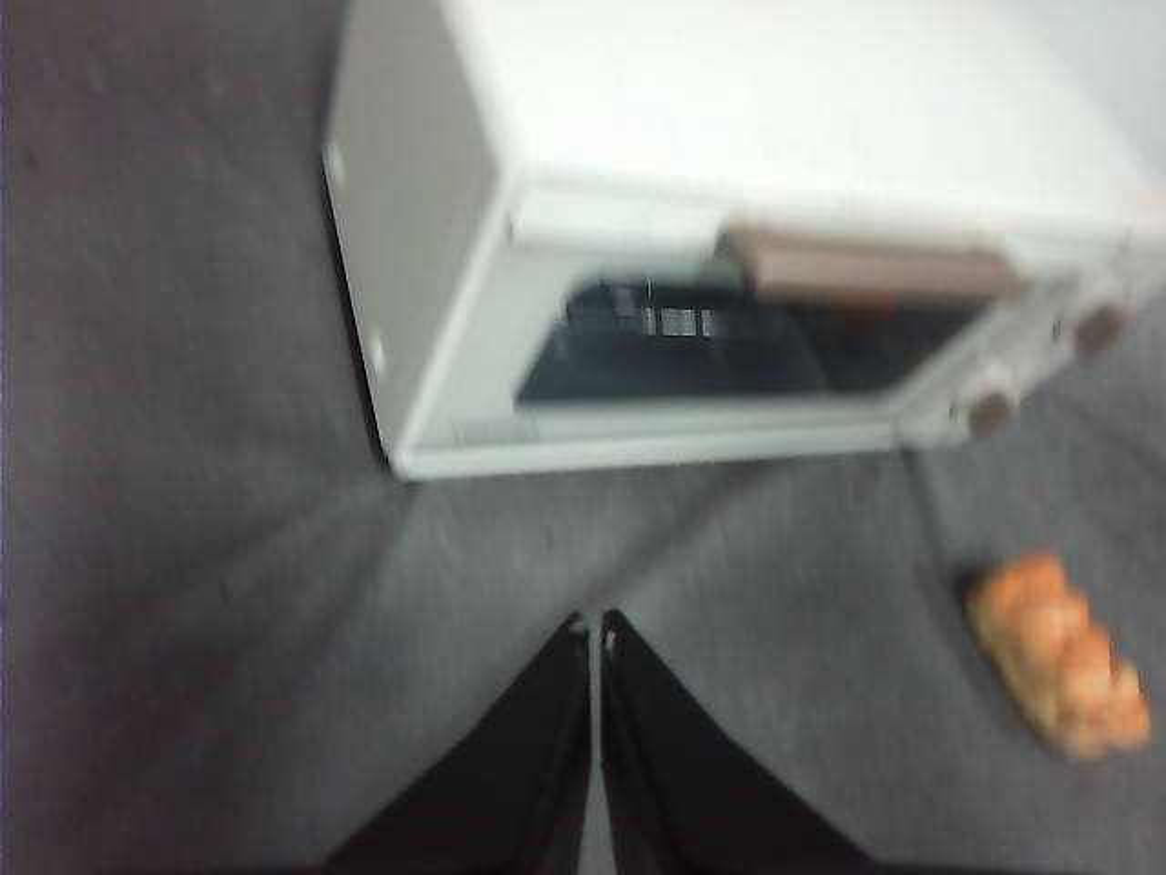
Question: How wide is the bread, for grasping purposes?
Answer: Approximately 2.3 inches

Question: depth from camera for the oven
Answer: Approximately 10.8 inches

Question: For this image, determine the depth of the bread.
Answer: Approximately 17.0 inches

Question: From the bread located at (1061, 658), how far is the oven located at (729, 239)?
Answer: Approximately 12.2 inches

